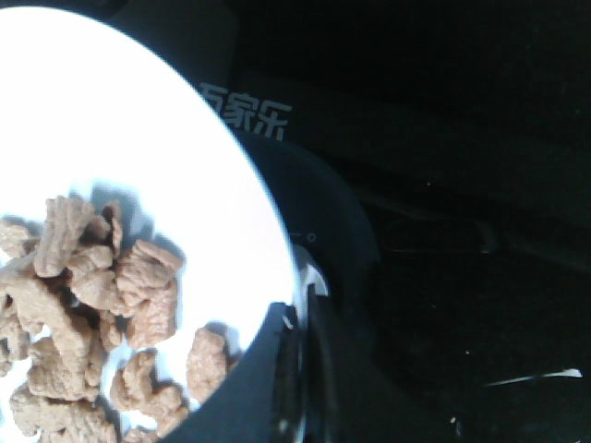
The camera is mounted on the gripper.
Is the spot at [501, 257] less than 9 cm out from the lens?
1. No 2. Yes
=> 1
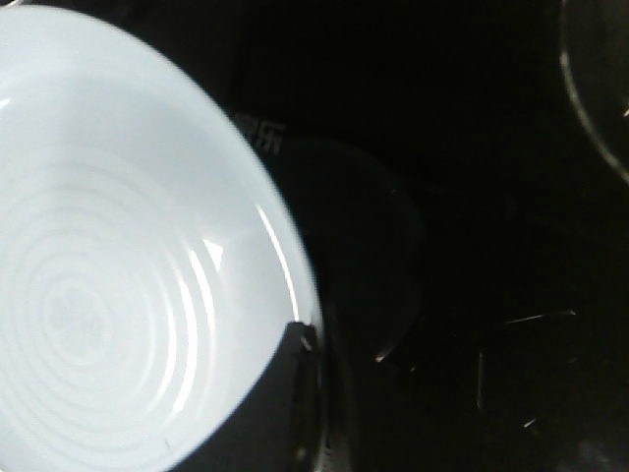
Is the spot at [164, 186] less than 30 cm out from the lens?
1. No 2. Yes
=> 2
